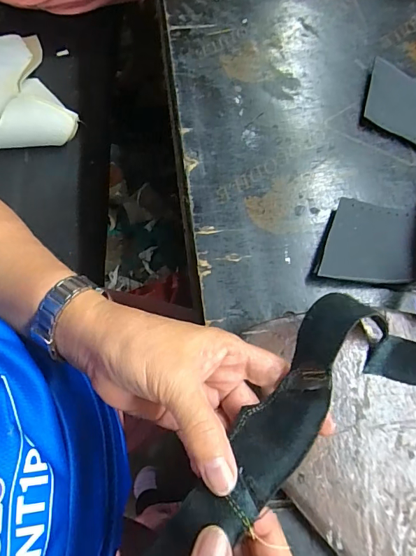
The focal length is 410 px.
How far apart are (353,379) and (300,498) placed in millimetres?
85

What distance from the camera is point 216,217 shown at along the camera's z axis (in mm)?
345

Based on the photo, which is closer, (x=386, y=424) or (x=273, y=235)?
(x=386, y=424)

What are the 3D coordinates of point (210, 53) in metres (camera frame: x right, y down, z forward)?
(0.002, -0.229, 0.399)

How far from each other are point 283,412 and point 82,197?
519mm

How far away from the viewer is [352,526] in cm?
27.2

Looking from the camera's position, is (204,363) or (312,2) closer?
(204,363)

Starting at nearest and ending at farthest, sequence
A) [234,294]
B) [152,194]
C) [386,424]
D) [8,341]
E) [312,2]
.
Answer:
[8,341]
[386,424]
[234,294]
[312,2]
[152,194]

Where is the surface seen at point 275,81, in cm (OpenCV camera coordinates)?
(6.6, -19.5, 39.3)

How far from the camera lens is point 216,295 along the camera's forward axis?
327mm

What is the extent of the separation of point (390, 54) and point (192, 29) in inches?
8.01

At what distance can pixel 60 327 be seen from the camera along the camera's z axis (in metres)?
0.249

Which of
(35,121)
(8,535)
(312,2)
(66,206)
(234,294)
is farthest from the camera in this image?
(66,206)

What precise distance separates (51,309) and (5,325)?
0.143 feet

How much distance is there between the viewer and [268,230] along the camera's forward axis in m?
0.347

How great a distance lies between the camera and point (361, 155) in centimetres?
37.5

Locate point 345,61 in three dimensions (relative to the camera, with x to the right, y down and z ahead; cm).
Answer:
(13.9, -22.0, 40.7)

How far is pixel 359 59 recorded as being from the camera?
407 mm

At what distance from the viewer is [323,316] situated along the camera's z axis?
0.253 m

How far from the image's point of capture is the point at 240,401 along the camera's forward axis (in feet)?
0.834

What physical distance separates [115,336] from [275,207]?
7.47 inches

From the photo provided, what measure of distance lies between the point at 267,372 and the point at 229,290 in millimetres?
90

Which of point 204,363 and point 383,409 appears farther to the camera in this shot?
point 383,409
